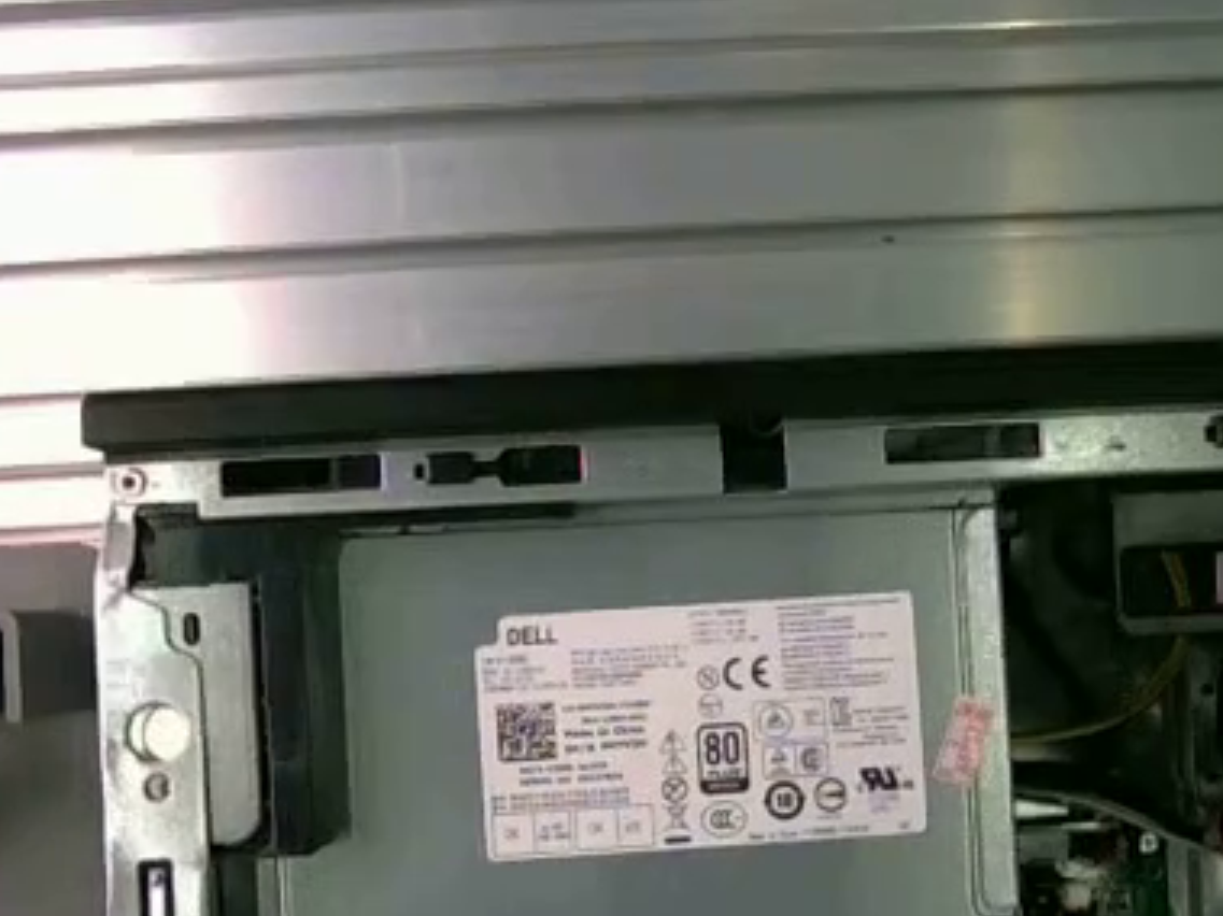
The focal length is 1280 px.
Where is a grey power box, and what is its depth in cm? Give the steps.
Pixel: (666, 788)
Edges: (351, 753), (1002, 717)
Apparent size = sqrt((1002 - 351)**2 + (753 - 717)**2) = 652 px
True size ~ 11.4 cm
Depth = focal length * true size / apparent size = 1280 * 11.4 / 652 = 22.4 cm
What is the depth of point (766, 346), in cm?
38.5
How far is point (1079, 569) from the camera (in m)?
0.375
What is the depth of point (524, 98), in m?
0.385
